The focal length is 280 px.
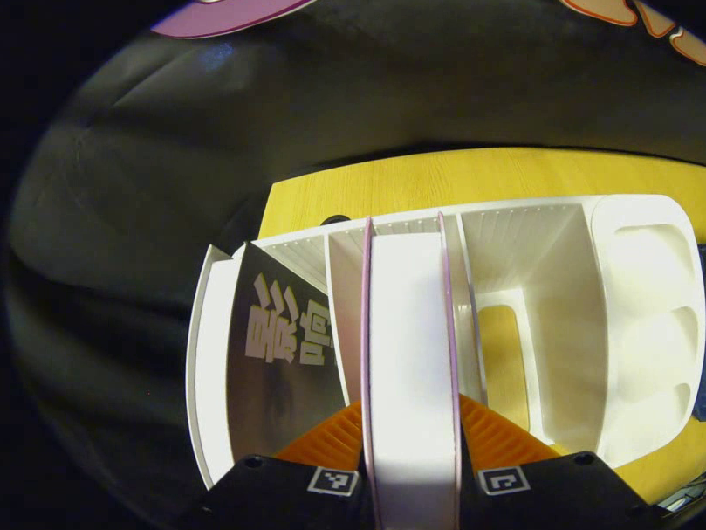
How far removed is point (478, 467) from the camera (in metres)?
0.062

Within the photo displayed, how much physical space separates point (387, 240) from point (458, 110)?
0.824 ft

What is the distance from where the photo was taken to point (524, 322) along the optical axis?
272 mm

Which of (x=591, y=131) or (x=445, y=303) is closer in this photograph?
(x=445, y=303)

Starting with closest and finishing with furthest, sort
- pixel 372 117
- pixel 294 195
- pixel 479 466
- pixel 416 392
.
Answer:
pixel 479 466
pixel 416 392
pixel 372 117
pixel 294 195

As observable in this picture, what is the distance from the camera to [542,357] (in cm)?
22.8

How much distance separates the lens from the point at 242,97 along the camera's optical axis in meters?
0.226

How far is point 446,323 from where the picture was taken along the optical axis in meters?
0.106

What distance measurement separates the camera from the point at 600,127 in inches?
9.03

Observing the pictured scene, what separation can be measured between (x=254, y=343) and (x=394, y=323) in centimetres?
6.7

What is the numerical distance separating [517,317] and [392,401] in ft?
0.826

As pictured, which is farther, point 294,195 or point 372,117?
point 294,195

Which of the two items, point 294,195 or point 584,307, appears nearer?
point 584,307

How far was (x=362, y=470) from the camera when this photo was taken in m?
0.076

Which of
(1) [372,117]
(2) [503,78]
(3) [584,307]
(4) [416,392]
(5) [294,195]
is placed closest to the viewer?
(4) [416,392]

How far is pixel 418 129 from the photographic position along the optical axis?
0.984 ft

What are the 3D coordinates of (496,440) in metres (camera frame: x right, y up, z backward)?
(0.051, -0.076, -0.076)

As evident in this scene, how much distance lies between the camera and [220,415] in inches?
3.70

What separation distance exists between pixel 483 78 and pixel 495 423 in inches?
13.03

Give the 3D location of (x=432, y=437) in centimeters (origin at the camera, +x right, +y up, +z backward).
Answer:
(2.6, -7.5, -8.4)

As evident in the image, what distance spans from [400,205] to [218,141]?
256mm

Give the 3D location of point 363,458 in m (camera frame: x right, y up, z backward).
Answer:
(-0.001, -0.083, -0.083)

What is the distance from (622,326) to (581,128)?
1.103ft
